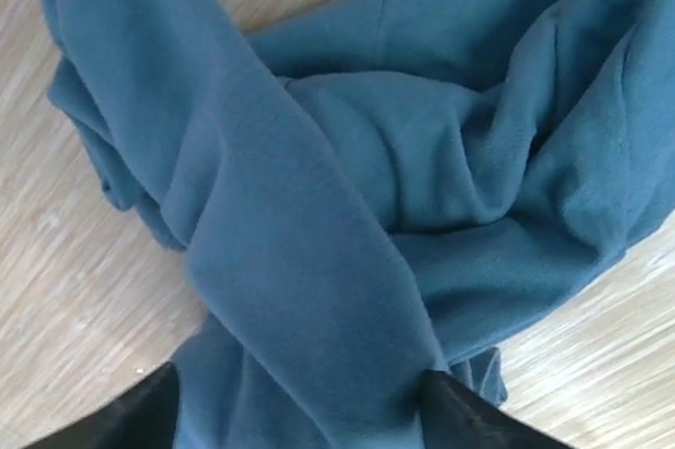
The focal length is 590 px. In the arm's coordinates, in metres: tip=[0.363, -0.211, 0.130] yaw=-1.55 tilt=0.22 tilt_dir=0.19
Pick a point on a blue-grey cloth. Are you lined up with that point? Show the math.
Blue-grey cloth: at (387, 176)
Where the gripper would land: (303, 372)
Error right in the image ≈ 0.023 m
Error up in the image ≈ 0.022 m
Image right, in the arm's axes = (cos(yaw), sin(yaw)) = (cos(-1.55), sin(-1.55)) = (0.021, -1.000)
Image up, in the arm's axes = (-sin(yaw), cos(yaw)) = (1.000, 0.021)
Move = error right · image right + error up · image up = 0.023 · (0.021, -1.000) + 0.022 · (1.000, 0.021) = (0.022, -0.023) m
New position = tip + move = (0.363, -0.211) + (0.022, -0.023) = (0.385, -0.234) m
Length of the move = √(0.022² + (-0.023)²) = 0.032 m
Lined up (within 0.02 m)? 0.032 ≥ 0.02, so no
